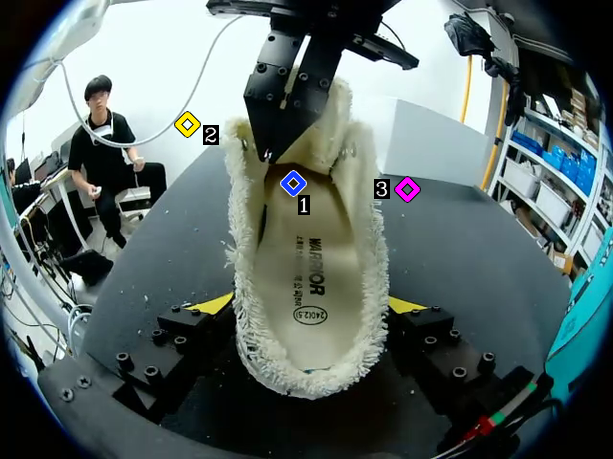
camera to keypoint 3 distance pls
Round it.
about 29 centimetres

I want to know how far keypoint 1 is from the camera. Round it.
about 16 centimetres

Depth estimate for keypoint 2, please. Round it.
about 119 centimetres

